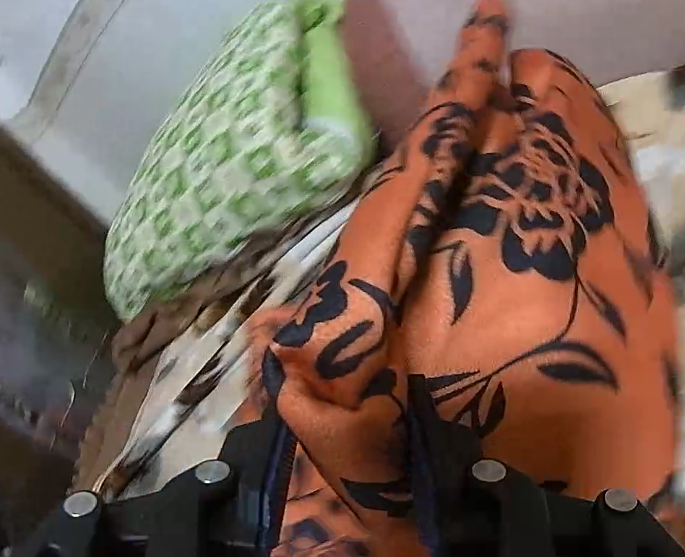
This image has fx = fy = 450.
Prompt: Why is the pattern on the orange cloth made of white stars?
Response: The pattern isn't white stars; it is dark flowers and leaves.

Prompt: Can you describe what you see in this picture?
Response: A black two-jawed gripper is at an orange cloth with dark flowers, with a green and white checked item and some patterned fabric behind it.

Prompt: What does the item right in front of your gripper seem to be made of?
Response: It seems to be made of soft fabric.

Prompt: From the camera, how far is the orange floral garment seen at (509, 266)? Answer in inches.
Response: 5.0 inches.

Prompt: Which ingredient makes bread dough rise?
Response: Yeast

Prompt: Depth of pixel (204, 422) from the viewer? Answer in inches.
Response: 17.0 inches.

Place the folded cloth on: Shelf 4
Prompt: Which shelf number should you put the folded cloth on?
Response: It should go on shelf 4.

